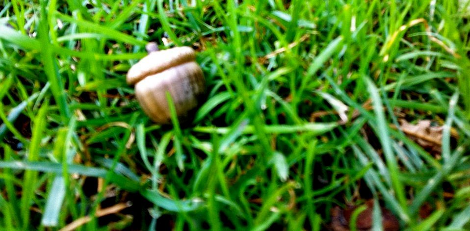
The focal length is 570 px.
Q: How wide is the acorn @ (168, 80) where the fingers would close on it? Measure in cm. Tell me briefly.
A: 2.0 cm or so.
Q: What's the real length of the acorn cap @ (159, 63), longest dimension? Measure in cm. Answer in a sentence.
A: I'd put the acorn cap @ (159, 63) at 2.1 cm.
